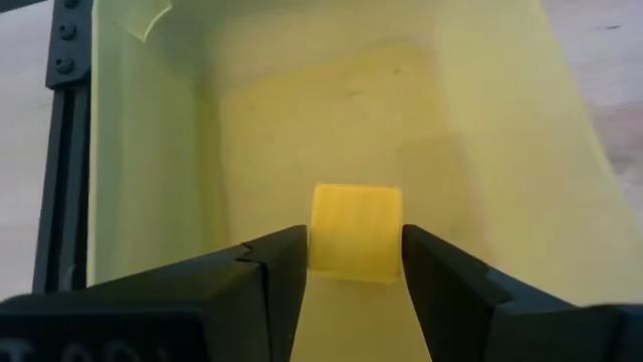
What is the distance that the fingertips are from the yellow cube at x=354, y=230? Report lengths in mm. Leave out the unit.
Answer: 5
